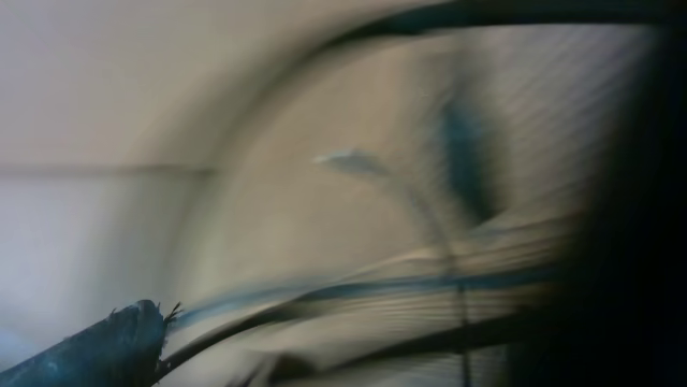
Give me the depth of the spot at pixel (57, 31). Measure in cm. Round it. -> 39
